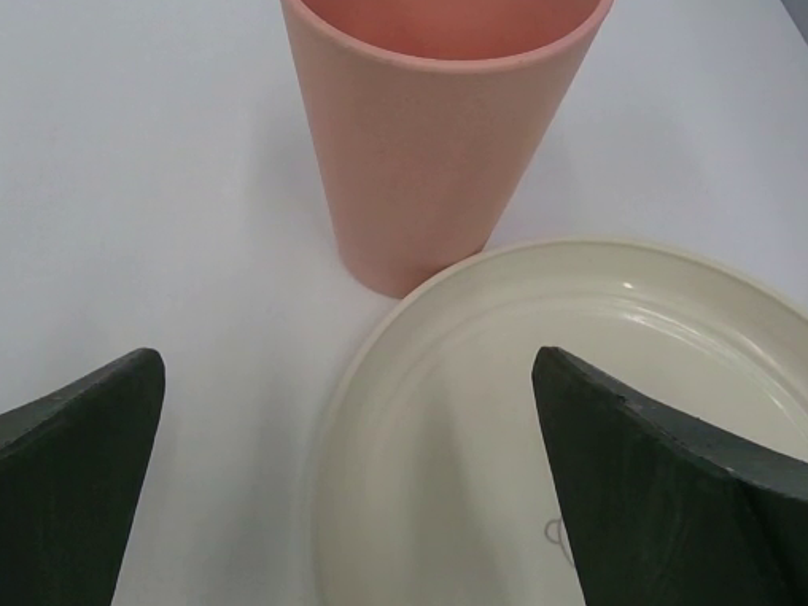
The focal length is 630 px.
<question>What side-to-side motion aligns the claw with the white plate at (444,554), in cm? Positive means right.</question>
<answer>3.0</answer>
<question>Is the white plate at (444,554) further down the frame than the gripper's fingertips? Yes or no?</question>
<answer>yes</answer>
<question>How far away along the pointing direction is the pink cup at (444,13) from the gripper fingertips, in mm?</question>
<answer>125</answer>
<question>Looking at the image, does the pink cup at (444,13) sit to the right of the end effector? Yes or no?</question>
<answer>yes</answer>
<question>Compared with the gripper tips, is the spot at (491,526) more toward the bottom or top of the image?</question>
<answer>bottom</answer>
